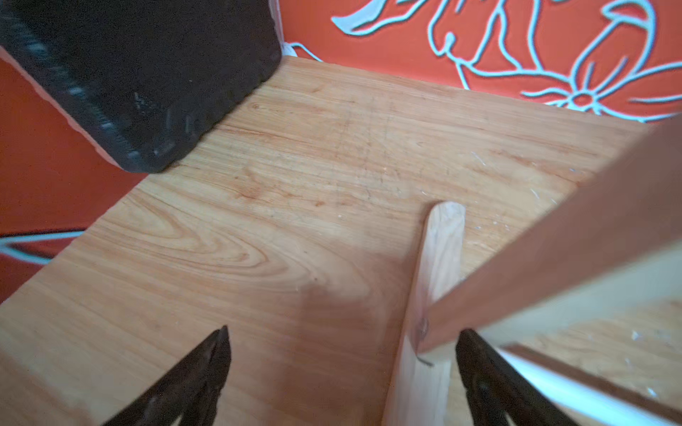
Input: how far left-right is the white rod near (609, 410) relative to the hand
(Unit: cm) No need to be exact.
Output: right 15 cm
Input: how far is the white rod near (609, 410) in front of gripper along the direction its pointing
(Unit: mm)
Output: 9 mm
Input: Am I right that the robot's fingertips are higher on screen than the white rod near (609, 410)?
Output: yes
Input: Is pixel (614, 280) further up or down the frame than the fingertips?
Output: up
